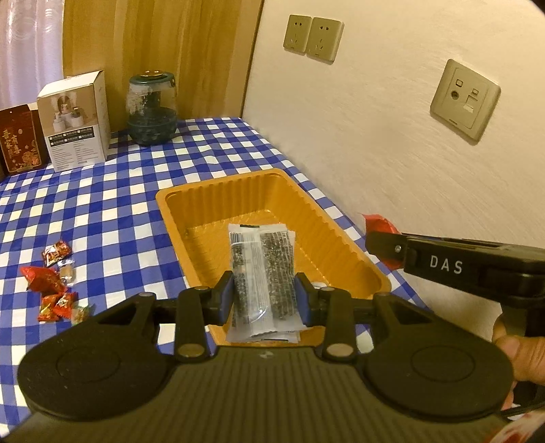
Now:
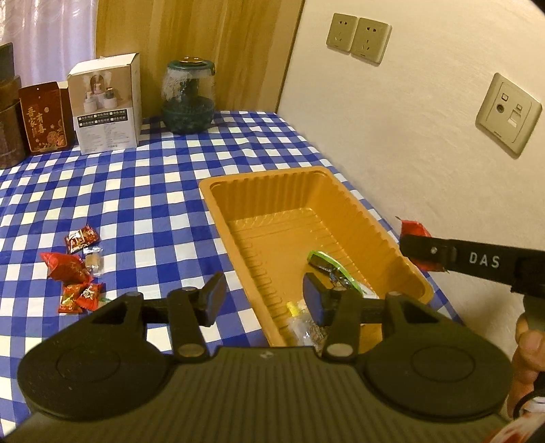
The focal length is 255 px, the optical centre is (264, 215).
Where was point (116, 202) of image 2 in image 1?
[86, 216]
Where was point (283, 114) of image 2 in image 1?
[248, 118]
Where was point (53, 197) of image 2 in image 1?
[31, 214]
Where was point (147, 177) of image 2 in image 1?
[114, 191]
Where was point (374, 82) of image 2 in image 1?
[329, 81]
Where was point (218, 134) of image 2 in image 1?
[182, 143]
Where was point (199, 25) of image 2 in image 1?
[159, 38]
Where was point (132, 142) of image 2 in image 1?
[100, 158]
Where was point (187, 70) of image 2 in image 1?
[148, 84]
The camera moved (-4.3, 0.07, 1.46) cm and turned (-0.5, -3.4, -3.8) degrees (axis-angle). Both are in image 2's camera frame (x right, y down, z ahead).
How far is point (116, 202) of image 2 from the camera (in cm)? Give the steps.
Same point in image 1: (86, 216)
Lens distortion: too large to triangulate
Depth ≈ 35.9 cm
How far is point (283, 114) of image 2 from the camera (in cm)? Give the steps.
Same point in image 1: (248, 118)
Lens distortion: too large to triangulate
Depth ≈ 70.9 cm
